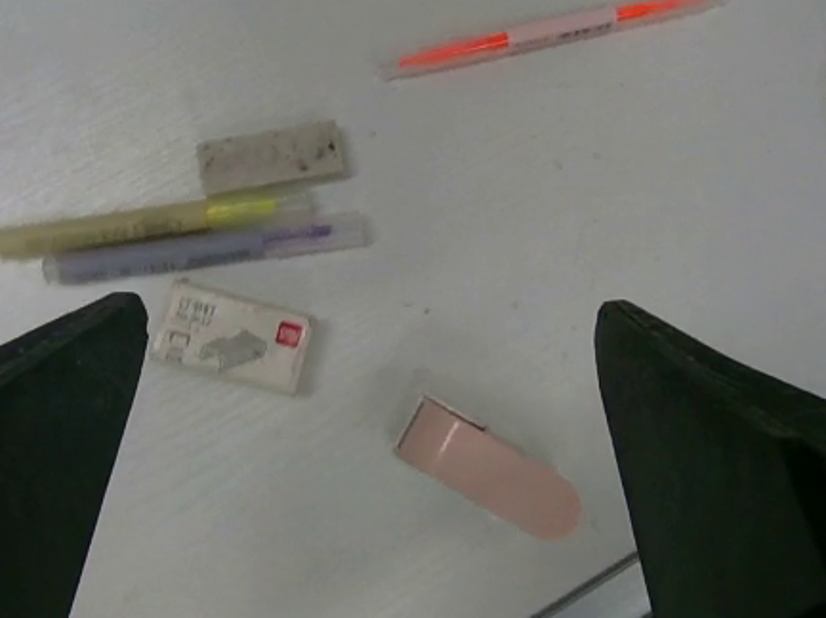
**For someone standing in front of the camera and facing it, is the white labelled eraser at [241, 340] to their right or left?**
Right.

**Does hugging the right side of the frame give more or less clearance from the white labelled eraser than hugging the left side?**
More.

